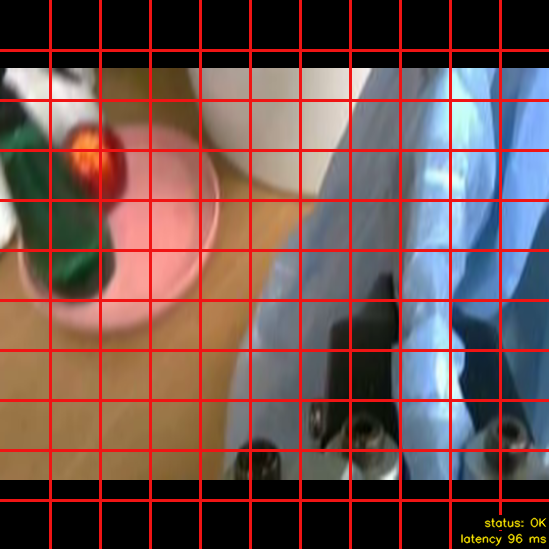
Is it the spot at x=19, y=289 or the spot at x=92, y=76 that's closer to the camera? The spot at x=19, y=289 is closer.
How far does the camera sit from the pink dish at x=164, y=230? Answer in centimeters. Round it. The depth is 62 cm.
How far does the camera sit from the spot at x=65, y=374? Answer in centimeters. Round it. Around 56 cm.
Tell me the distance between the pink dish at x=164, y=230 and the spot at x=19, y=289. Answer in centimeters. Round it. About 16 cm apart.
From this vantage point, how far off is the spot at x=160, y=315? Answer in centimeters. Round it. 58 cm or so.
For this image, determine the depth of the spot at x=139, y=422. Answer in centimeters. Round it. The depth is 53 cm.
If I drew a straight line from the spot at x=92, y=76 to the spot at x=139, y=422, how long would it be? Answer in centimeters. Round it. approx 38 cm
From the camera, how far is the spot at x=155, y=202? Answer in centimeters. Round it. It's roughly 64 cm from the lens.
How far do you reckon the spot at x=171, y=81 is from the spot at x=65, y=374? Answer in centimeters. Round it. 34 cm or so.
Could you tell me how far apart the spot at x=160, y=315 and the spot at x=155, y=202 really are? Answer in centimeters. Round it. I get 12 cm.
